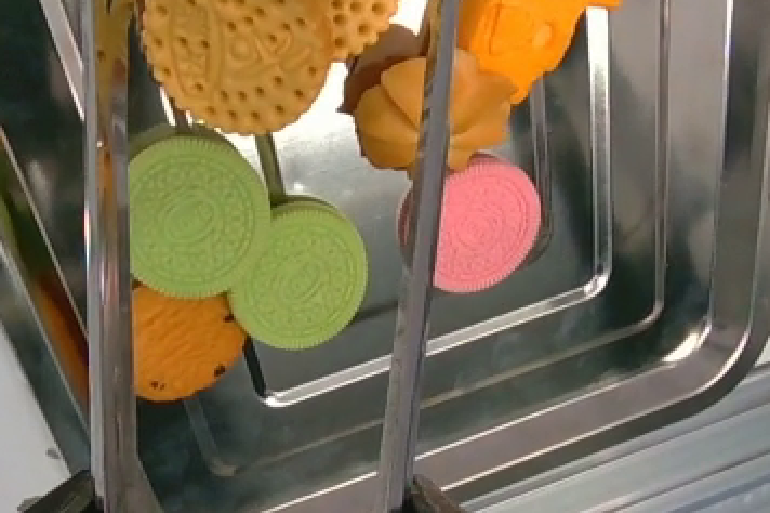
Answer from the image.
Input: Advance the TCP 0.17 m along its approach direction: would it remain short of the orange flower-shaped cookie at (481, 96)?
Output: No.
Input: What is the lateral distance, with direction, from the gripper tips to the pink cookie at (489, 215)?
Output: Right: 0.069 m.
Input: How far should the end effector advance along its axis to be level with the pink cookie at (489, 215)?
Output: Approx. 0.126 m.
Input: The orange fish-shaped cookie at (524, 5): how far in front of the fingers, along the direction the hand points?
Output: Approx. 0.135 m.
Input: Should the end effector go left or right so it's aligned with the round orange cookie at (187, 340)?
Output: Left.
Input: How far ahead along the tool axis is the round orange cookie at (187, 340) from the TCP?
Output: Approx. 0.090 m.
